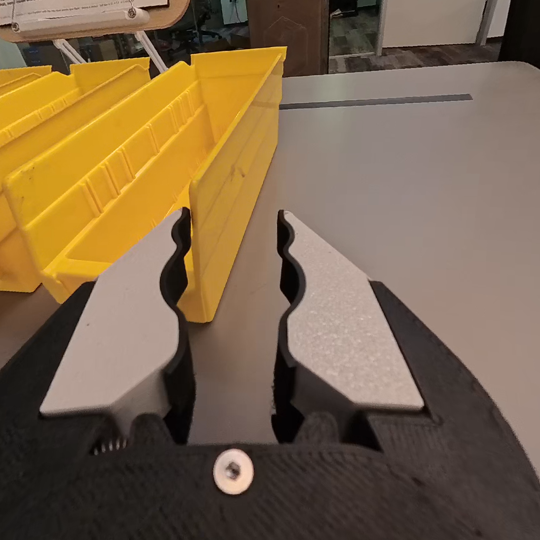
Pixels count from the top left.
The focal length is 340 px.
[request] How much further from the camera does the spot at pixel (x=444, y=9) appear to be than the spot at pixel (x=64, y=121) in m?
[reply] roughly 3.06 metres
[request] Estimate how far the spot at pixel (x=439, y=31) lies from the spot at pixel (x=501, y=17) in the physical scene. Answer in m.
[reply] roughly 0.50 metres
[request] I'd like the distance from the camera to the spot at pixel (x=196, y=41). Answer in m.
[reply] roughly 4.44 metres
[request] Distance of the spot at pixel (x=439, y=31) from the lens in m?
[reply] roughly 3.42 metres
[request] Depth estimate for the spot at pixel (x=168, y=268), please. Answer in m.
[reply] roughly 0.10 metres
[request] Which of the spot at pixel (x=501, y=17) and the spot at pixel (x=233, y=416) is at the front, depth-wise?
[reply] the spot at pixel (x=233, y=416)
